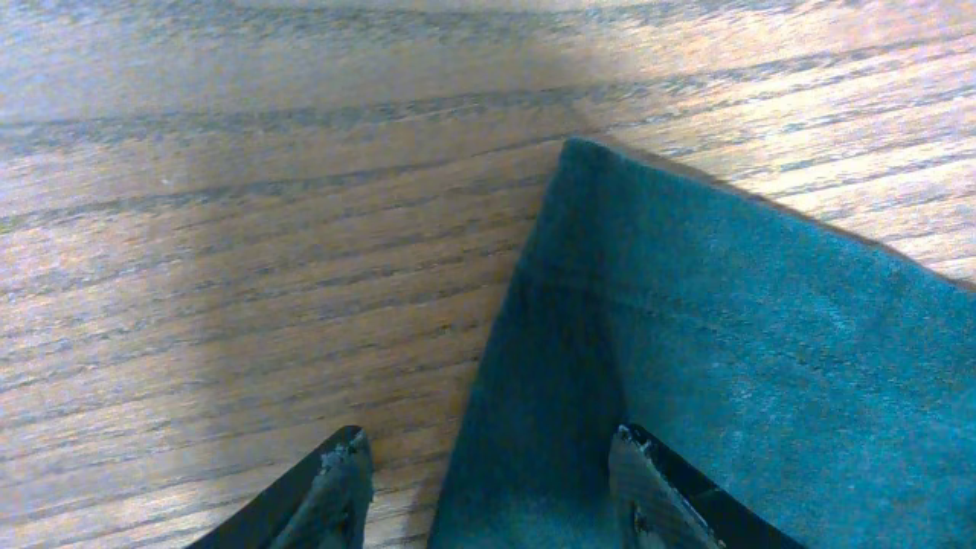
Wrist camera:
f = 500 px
I'm teleoperating. How do I nudge the gripper in its own frame to get to the garment near (x=709, y=322)? Answer in a sentence.
=> The end effector reaches the garment near (x=709, y=322) with its fingertips after moving 44 millimeters to the right, 21 millimeters up and 13 millimeters forward.
